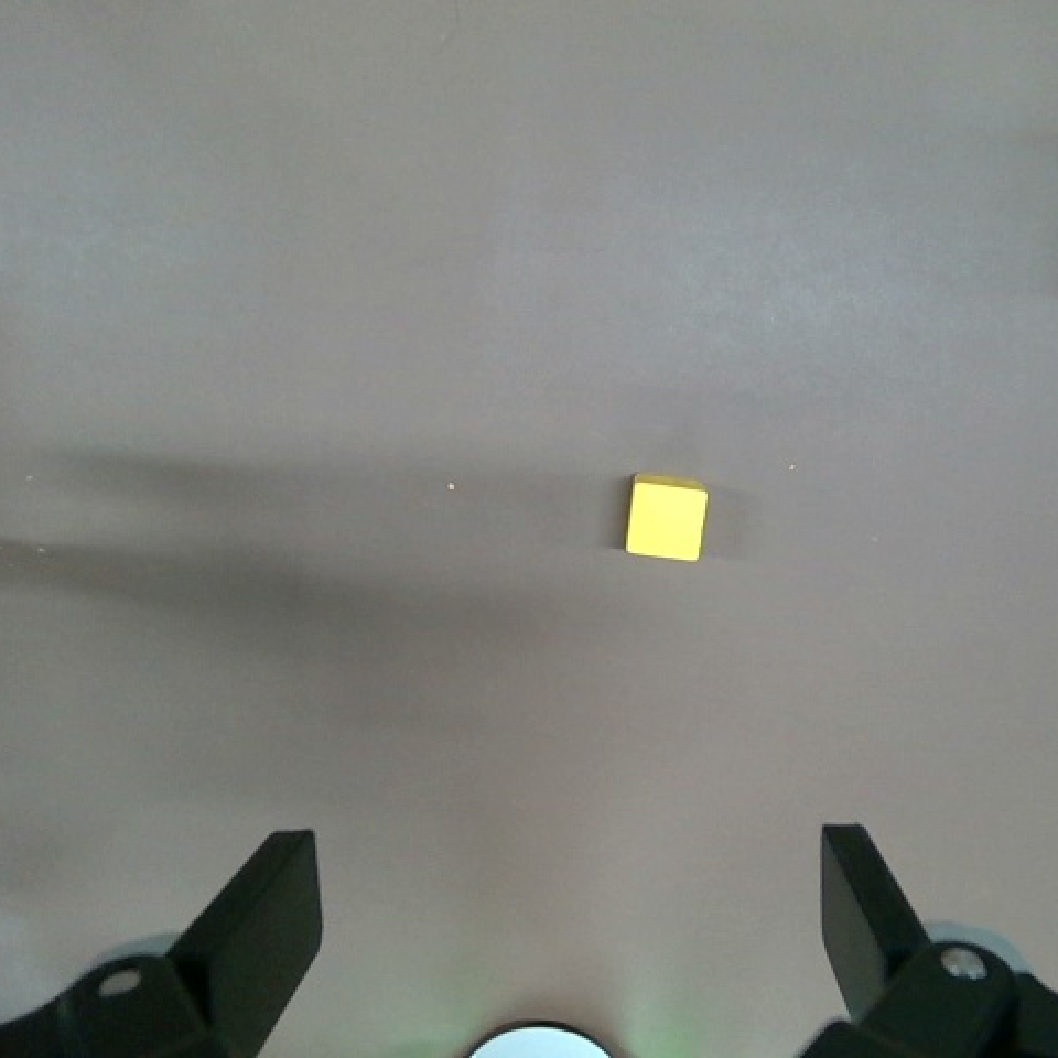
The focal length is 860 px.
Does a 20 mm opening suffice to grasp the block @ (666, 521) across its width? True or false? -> False.
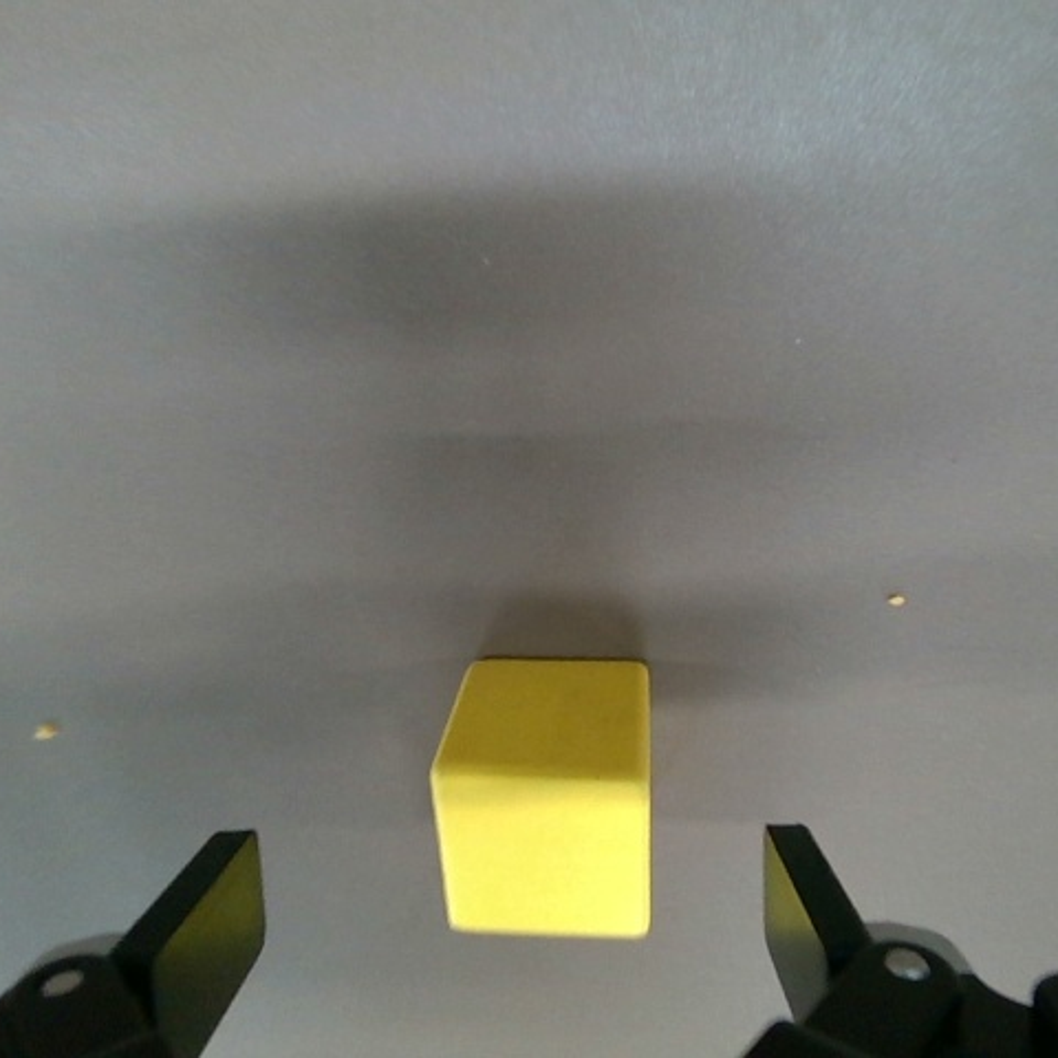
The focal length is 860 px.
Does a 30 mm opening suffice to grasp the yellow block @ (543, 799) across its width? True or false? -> False.
